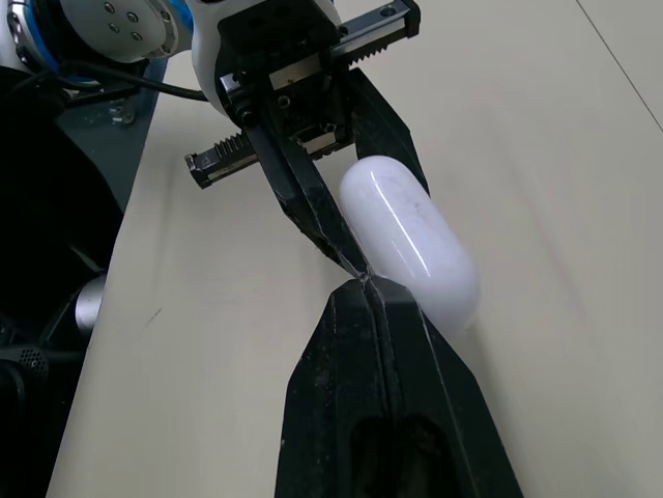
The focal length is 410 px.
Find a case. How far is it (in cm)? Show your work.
Location: (410, 234)
Endpoints: (374, 269), (445, 220)
Span in pixels = sqrt((445 - 374)^2 + (269 - 220)^2) = 86 px
True span: about 2.3 cm
Distance from the camera = focal length * true span / span in pixels = 410 * 2.3 / 86 = 11.0 cm
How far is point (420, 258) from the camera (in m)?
0.096
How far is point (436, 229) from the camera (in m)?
0.104
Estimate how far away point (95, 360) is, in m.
0.249
